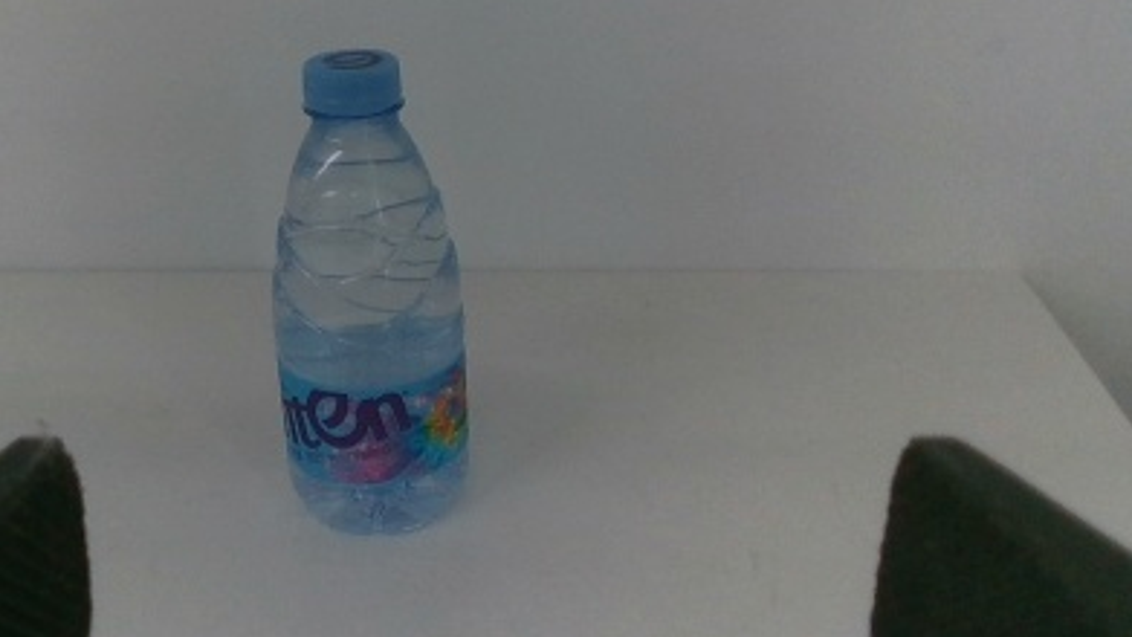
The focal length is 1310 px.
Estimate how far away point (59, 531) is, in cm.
11.0
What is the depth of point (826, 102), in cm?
60.6
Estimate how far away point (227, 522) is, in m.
0.468
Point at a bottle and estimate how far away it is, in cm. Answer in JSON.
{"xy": [366, 276], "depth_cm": 42.4}
